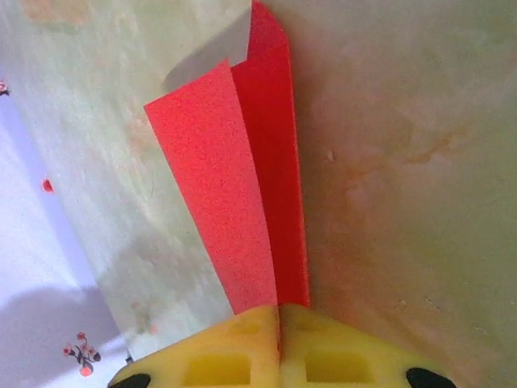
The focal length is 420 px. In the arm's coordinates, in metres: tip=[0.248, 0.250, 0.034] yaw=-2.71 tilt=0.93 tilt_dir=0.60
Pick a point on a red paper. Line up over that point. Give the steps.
Red paper: at (226, 127)
Where the gripper would land: (347, 278)
Gap right in the picture ≈ -0.040 m
Gap up in the picture ≈ 0.030 m
Picture right, in the arm's axes = (cos(yaw), sin(yaw)) = (cos(-2.71), sin(-2.71)) = (-0.908, -0.418)
Picture up, in the arm's axes = (-sin(yaw), cos(yaw)) = (0.418, -0.908)
Move = gap right · picture right + gap up · picture up = -0.040 · (-0.908, -0.418) + 0.030 · (0.418, -0.908) = (0.049, -0.011) m
New position = tip + move = (0.248, 0.250) + (0.049, -0.011) = (0.297, 0.239) m
Distance to move = √(0.049² + (-0.011)²) = 0.050 m
Lined up to begin with (within 0.02 m)? 0.050 ≥ 0.02, so no
